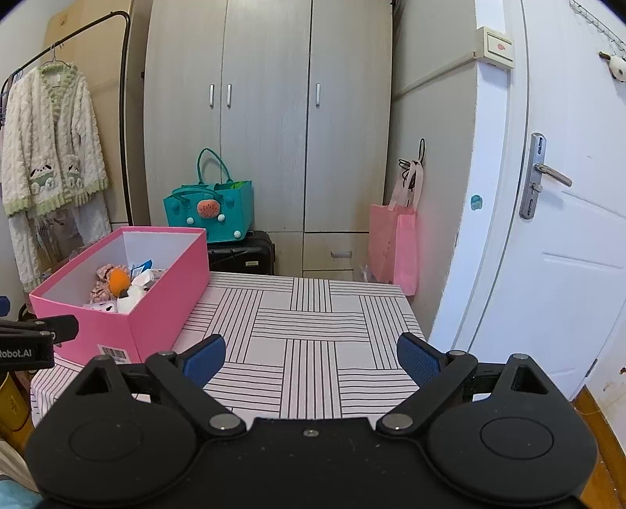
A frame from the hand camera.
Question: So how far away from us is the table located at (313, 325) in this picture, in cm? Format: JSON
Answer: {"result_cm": 46.2}

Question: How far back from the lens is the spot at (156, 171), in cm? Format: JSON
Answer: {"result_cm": 107.7}

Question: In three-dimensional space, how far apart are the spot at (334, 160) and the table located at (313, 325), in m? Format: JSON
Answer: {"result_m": 0.888}

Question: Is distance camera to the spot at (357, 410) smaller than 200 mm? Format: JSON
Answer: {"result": false}

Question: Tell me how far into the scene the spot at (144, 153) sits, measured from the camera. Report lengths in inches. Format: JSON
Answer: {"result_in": 40.7}

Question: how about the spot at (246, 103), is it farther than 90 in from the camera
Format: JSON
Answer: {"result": false}

